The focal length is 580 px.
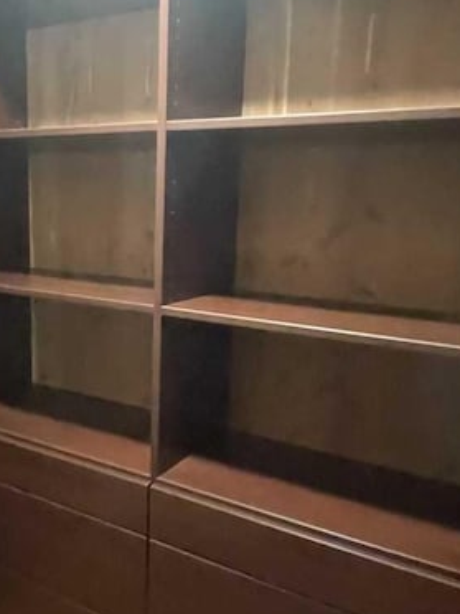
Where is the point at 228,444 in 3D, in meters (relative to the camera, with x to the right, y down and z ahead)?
(-0.01, 0.38, 1.61)

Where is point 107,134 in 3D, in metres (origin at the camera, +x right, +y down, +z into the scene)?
(-0.31, -0.43, 1.41)

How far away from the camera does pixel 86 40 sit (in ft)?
5.73

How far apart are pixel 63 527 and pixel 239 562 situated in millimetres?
519

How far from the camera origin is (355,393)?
1.51 metres

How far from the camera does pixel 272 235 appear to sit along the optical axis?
1.56m

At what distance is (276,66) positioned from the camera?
4.95ft

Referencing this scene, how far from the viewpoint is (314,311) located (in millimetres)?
1401

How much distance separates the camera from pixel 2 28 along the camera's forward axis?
1784 mm

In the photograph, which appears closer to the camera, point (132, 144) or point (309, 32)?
point (309, 32)

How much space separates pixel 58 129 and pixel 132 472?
878 mm

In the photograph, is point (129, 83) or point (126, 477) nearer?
point (126, 477)

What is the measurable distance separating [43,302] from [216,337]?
70 centimetres

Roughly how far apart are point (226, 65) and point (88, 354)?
3.25 feet

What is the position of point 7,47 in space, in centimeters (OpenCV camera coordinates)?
(-72, -83, 181)

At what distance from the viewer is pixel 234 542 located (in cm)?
129

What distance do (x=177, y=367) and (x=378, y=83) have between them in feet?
2.75

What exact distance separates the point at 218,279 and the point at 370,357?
439 millimetres

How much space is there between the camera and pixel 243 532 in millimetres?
1283

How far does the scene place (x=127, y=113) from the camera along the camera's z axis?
5.63ft

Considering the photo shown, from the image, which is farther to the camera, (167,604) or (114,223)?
(114,223)
